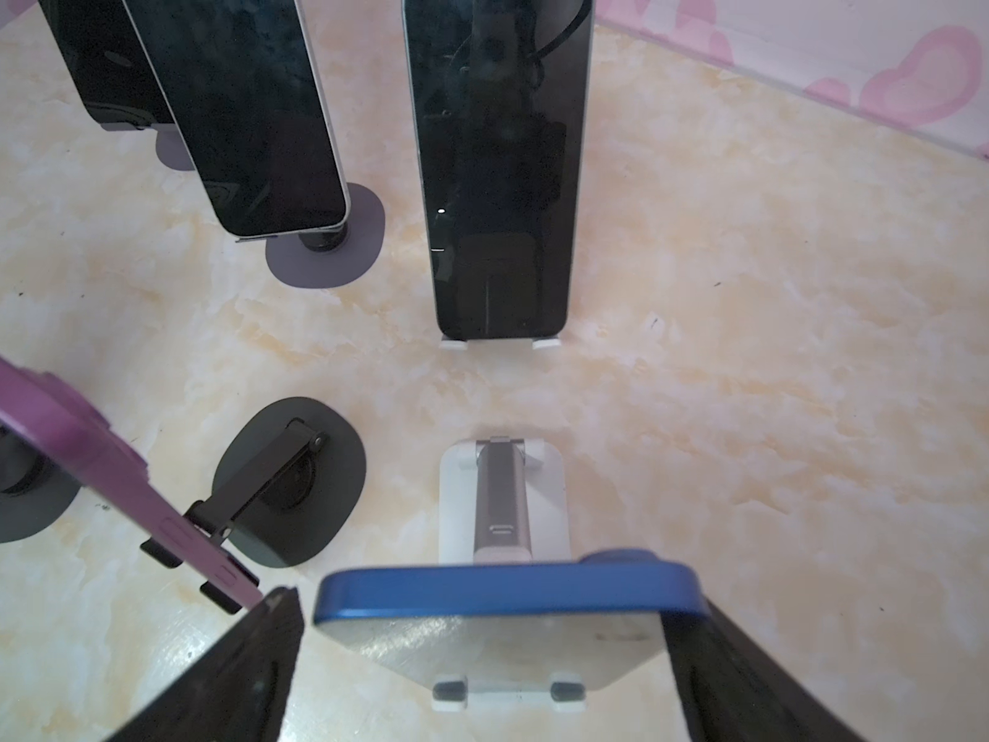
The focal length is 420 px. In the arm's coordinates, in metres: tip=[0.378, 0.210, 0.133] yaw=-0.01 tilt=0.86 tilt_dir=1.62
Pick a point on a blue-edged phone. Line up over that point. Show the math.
Blue-edged phone: pixel (505, 594)
Going straight down, the gripper lands at: (480, 610)
Offset right in the picture: about 0.006 m
Offset up in the picture: about 0.005 m
Picture right, in the arm's axes = (cos(yaw), sin(yaw)) = (cos(-0.01), sin(-0.01)) = (1.000, -0.010)
Picture up, in the arm's axes = (-sin(yaw), cos(yaw)) = (0.010, 1.000)
Move = offset right * picture right + offset up * picture up = 0.006 * (1.000, -0.010) + 0.005 * (0.010, 1.000) = (0.006, 0.005) m
Goal = tip + move = (0.378, 0.210) + (0.006, 0.005) = (0.384, 0.215) m
Length of the move = sqrt(0.006^2 + 0.005^2) = 0.008 m
Lined up to begin with (within 0.02 m)? 0.008 < 0.02, so yes
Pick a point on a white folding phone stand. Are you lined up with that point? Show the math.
White folding phone stand: pixel (502, 495)
Going straight down, the gripper lands at: (480, 610)
Offset right in the picture: about 0.005 m
Offset up in the picture: about 0.033 m
Picture right, in the arm's axes = (cos(yaw), sin(yaw)) = (cos(-0.01), sin(-0.01)) = (1.000, -0.010)
Picture up, in the arm's axes = (-sin(yaw), cos(yaw)) = (0.010, 1.000)
Move = offset right * picture right + offset up * picture up = 0.005 * (1.000, -0.010) + 0.033 * (0.010, 1.000) = (0.005, 0.033) m
Goal = tip + move = (0.378, 0.210) + (0.005, 0.033) = (0.383, 0.243) m
Length of the move = sqrt(0.005^2 + 0.033^2) = 0.033 m
Lined up (within 0.02 m)? 0.033 >= 0.02, so no
